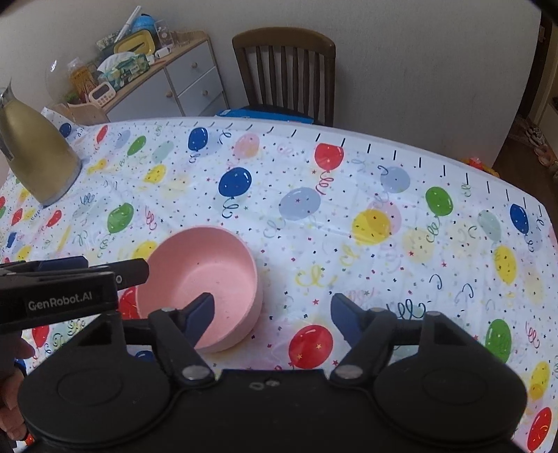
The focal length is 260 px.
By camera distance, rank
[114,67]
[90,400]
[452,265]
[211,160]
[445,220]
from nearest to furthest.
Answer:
[90,400]
[452,265]
[445,220]
[211,160]
[114,67]

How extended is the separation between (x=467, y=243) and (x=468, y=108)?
0.854 m

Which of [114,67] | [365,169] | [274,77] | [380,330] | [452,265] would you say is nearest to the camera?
[380,330]

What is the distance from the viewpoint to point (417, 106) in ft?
2.616

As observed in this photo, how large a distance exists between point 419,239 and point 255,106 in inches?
39.35

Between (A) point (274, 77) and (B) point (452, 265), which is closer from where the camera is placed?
(B) point (452, 265)

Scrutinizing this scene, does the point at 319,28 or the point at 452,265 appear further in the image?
the point at 319,28

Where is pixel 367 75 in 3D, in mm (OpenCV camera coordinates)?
(347, -600, 785)

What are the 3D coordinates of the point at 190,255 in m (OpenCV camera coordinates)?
(-0.082, 0.018, 0.249)

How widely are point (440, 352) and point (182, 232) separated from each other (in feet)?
0.719

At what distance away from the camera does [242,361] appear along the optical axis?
0.694 ft

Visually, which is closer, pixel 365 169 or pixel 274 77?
pixel 365 169

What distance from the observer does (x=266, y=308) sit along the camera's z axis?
23.6 centimetres

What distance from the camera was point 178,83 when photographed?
0.770m

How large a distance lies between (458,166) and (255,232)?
30.1cm

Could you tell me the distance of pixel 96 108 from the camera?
52.0 centimetres

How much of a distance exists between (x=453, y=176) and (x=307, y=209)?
214 mm

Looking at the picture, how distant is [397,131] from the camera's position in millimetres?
930

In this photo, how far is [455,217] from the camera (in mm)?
253

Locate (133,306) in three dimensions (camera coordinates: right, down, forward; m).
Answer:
(-0.155, 0.077, 0.251)

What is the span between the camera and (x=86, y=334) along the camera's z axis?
0.218 feet

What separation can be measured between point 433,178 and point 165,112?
83.1 cm

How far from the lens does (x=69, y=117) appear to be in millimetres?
489
